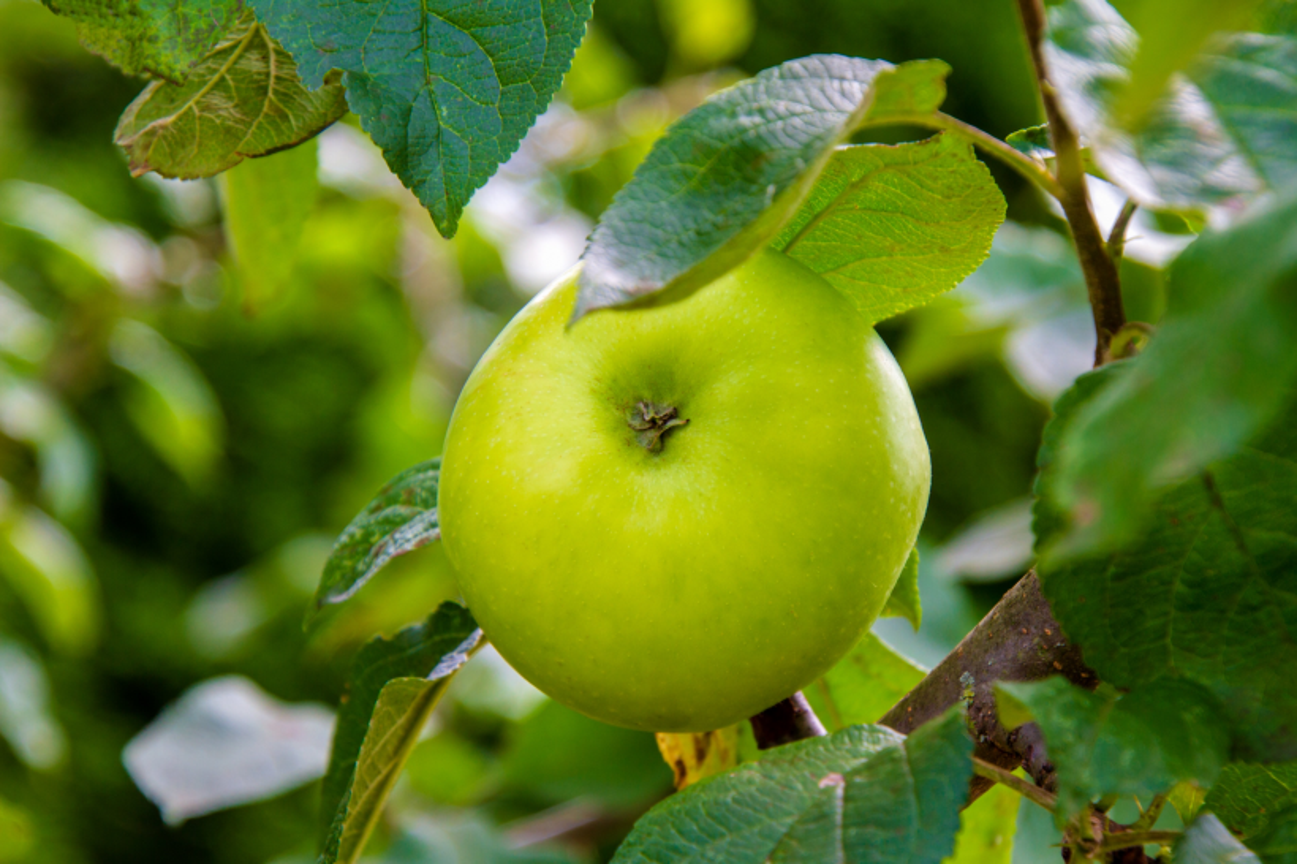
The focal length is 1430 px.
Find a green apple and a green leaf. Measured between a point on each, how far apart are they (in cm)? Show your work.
Green apple: pixel (685, 494), depth ≈ 23.5 cm
Green leaf: pixel (739, 171), depth ≈ 20.7 cm
Gap across the image ≈ 4.8 cm
Depth gap = 23.5 - 20.7 = 2.8 cm
Distance = sqrt(gap across the image^2 + depth gap^2) = sqrt(4.8^2 + 2.8^2) = 5.6 cm
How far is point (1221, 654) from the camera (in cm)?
21.9
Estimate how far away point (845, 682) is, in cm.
32.8
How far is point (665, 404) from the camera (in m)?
0.255
